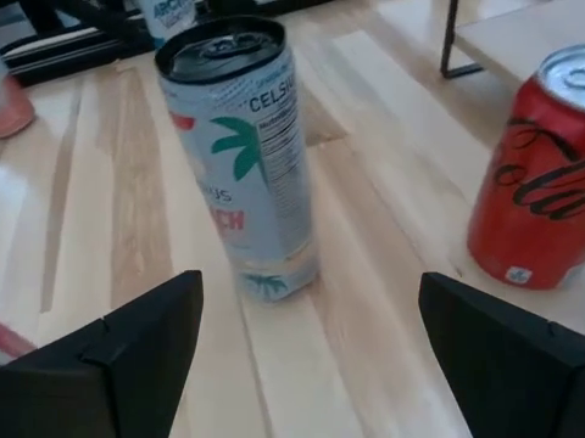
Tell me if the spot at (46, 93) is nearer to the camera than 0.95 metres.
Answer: yes
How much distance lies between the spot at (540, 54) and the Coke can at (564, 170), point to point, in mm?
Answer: about 198 millimetres
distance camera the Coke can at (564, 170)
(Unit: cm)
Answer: about 17 centimetres
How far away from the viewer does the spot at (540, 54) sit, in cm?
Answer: about 32 centimetres
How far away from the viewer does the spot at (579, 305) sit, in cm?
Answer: about 23 centimetres
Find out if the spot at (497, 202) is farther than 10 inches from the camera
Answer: no
